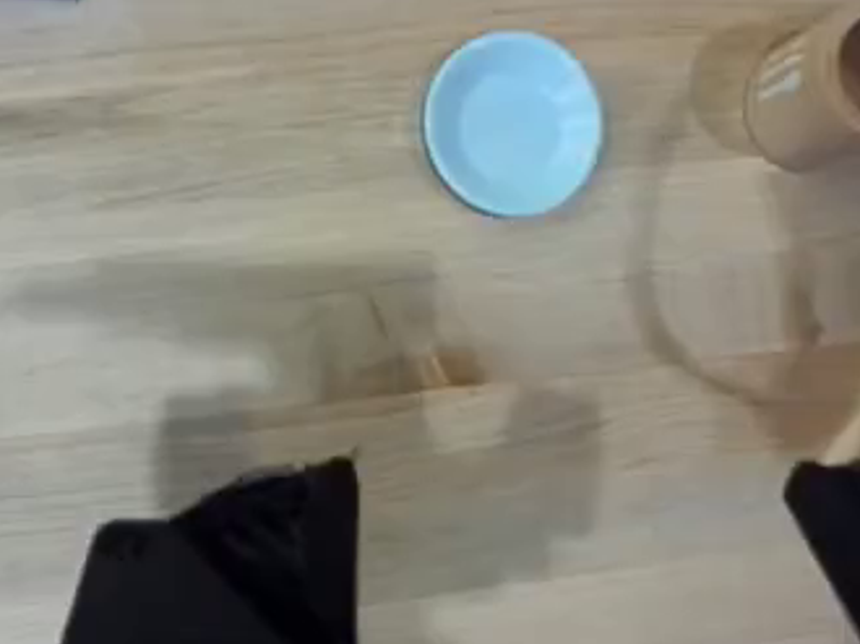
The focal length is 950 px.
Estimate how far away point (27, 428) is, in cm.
39.8
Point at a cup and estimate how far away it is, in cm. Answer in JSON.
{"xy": [845, 92], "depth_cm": 42.2}
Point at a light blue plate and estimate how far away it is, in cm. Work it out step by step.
Location: (514, 116)
Edges: (513, 32), (513, 215)
Size in pixels = 215 - 32 = 183 px
Real size ≈ 7.8 cm
Depth = focal length · real size / size in pixels = 950 · 7.8 / 183 = 40.5 cm
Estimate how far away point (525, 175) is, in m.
0.420
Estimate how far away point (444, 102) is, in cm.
41.0
